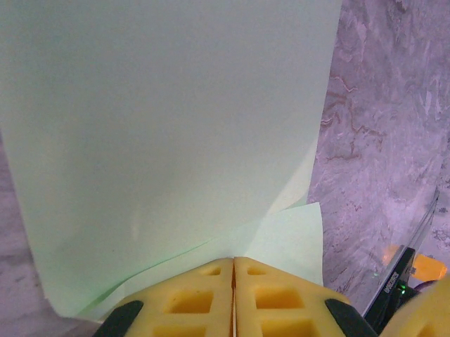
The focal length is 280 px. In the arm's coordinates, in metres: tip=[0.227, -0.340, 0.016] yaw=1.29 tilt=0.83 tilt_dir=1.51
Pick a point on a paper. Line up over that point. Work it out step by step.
Paper: pixel (285, 241)
Where the gripper would land: (227, 269)
Offset right in the picture ≈ 0.033 m
Offset up in the picture ≈ -0.003 m
Picture right, in the arm's axes = (cos(yaw), sin(yaw)) = (cos(1.29), sin(1.29)) = (0.277, 0.961)
Picture up, in the arm's axes = (-sin(yaw), cos(yaw)) = (-0.961, 0.277)
Move = offset right × picture right + offset up × picture up = 0.033 × (0.277, 0.961) + (-0.003) × (-0.961, 0.277) = (0.012, 0.031) m
Goal = tip + move = (0.227, -0.340) + (0.012, 0.031) = (0.239, -0.309) m
Length of the move = √(0.012² + 0.031²) = 0.033 m
Lined up already (within 0.02 m)? 0.033 ≥ 0.02, so no
